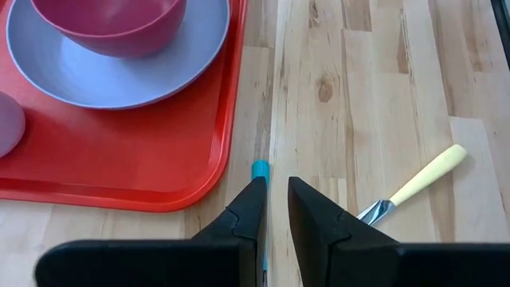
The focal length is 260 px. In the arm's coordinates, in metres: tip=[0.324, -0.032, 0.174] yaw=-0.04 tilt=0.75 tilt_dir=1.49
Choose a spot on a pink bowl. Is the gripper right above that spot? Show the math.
Pink bowl: pixel (112, 17)
Spot straight below the gripper: (261, 229)
Gap right in the image ≈ -0.187 m
Gap up in the image ≈ 0.251 m
Image right, in the arm's axes = (cos(yaw), sin(yaw)) = (cos(-0.04), sin(-0.04)) = (0.999, -0.040)
Image up, in the arm's axes = (-sin(yaw), cos(yaw)) = (0.040, 0.999)
Move = gap right · image right + gap up · image up = -0.187 · (0.999, -0.040) + 0.251 · (0.040, 0.999) = (-0.177, 0.258) m
Target = tip + move = (0.324, -0.032) + (-0.177, 0.258) = (0.147, 0.226) m
Length of the move = √((-0.177)² + 0.258²) = 0.313 m
Lined up (within 0.02 m)? 0.313 ≥ 0.02, so no
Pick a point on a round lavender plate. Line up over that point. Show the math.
Round lavender plate: pixel (94, 80)
Spot straight below the gripper: (261, 229)
Gap right in the image ≈ -0.199 m
Gap up in the image ≈ 0.165 m
Image right, in the arm's axes = (cos(yaw), sin(yaw)) = (cos(-0.04), sin(-0.04)) = (0.999, -0.040)
Image up, in the arm's axes = (-sin(yaw), cos(yaw)) = (0.040, 0.999)
Move = gap right · image right + gap up · image up = -0.199 · (0.999, -0.040) + 0.165 · (0.040, 0.999) = (-0.192, 0.173) m
Target = tip + move = (0.324, -0.032) + (-0.192, 0.173) = (0.132, 0.141) m
Length of the move = √((-0.192)² + 0.173²) = 0.258 m
Lined up to begin with (within 0.02 m)? 0.258 ≥ 0.02, so no
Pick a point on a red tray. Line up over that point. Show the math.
Red tray: pixel (133, 159)
Spot straight below the gripper: (261, 229)
Gap right in the image ≈ -0.141 m
Gap up in the image ≈ 0.072 m
Image right, in the arm's axes = (cos(yaw), sin(yaw)) = (cos(-0.04), sin(-0.04)) = (0.999, -0.040)
Image up, in the arm's axes = (-sin(yaw), cos(yaw)) = (0.040, 0.999)
Move = gap right · image right + gap up · image up = -0.141 · (0.999, -0.040) + 0.072 · (0.040, 0.999) = (-0.138, 0.078) m
Target = tip + move = (0.324, -0.032) + (-0.138, 0.078) = (0.186, 0.046) m
Length of the move = √((-0.138)² + 0.078²) = 0.159 m
Lined up to begin with (within 0.02 m)? 0.159 ≥ 0.02, so no
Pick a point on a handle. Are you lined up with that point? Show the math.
Handle: pixel (449, 159)
Spot straight below the gripper: (261, 229)
Gap right in the image ≈ 0.208 m
Gap up in the image ≈ 0.072 m
Image right, in the arm's axes = (cos(yaw), sin(yaw)) = (cos(-0.04), sin(-0.04)) = (0.999, -0.040)
Image up, in the arm's axes = (-sin(yaw), cos(yaw)) = (0.040, 0.999)
Move = gap right · image right + gap up · image up = 0.208 · (0.999, -0.040) + 0.072 · (0.040, 0.999) = (0.211, 0.064) m
Target = tip + move = (0.324, -0.032) + (0.211, 0.064) = (0.535, 0.032) m
Length of the move = √(0.211² + 0.064²) = 0.220 m
Lined up (within 0.02 m)? 0.220 ≥ 0.02, so no
